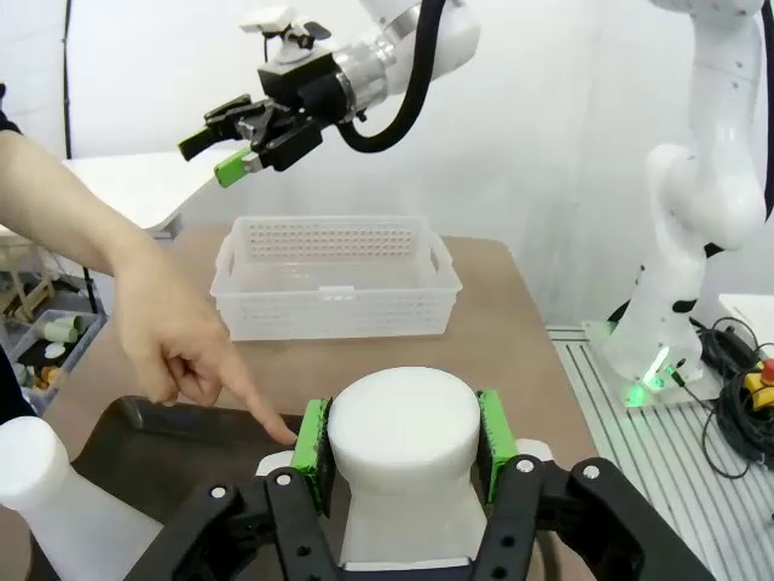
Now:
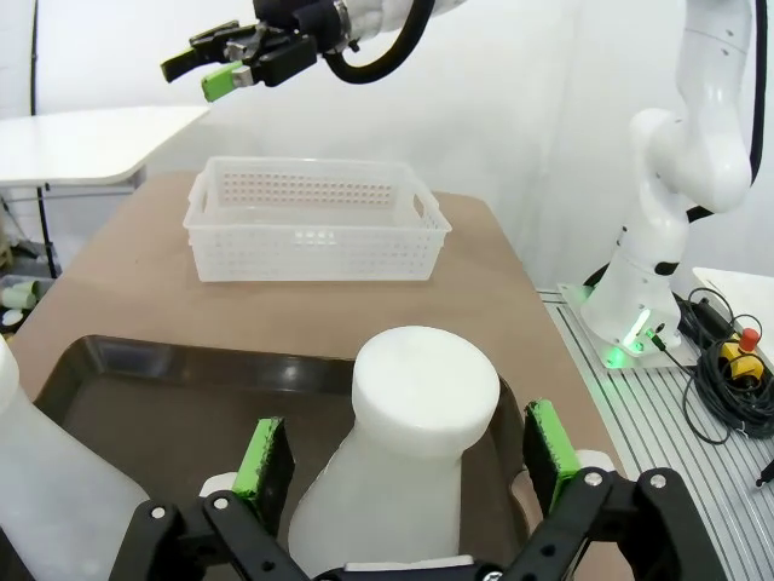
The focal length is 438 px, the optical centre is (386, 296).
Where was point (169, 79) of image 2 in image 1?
[187, 158]
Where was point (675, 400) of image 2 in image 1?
[694, 435]
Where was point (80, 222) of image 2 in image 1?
hidden
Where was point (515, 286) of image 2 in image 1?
[529, 335]
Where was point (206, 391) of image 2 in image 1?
[233, 447]
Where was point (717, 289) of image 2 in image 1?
[743, 317]
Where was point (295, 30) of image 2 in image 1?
[301, 109]
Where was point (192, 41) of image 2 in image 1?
[207, 119]
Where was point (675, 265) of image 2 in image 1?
[693, 302]
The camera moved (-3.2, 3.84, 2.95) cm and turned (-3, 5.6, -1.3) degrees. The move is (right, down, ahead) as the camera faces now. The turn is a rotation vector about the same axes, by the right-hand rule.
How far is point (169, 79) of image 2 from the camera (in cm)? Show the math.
Match in image 1: (187, 158)
Lens distortion: too large to triangulate
Depth: about 35.2 cm
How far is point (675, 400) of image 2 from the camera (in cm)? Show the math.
Match in image 1: (694, 435)
Lens distortion: too large to triangulate
Depth: about 61.3 cm
